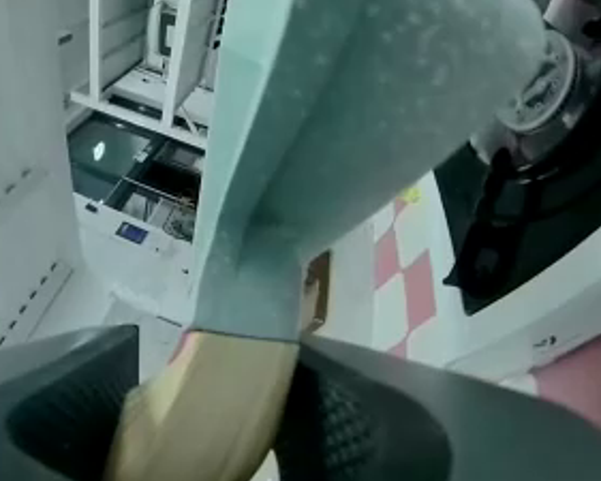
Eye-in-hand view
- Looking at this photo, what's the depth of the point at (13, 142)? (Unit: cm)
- 185.7cm
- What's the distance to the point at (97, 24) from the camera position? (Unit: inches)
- 40.1in
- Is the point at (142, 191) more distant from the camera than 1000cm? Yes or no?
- No
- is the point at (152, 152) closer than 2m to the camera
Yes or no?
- No
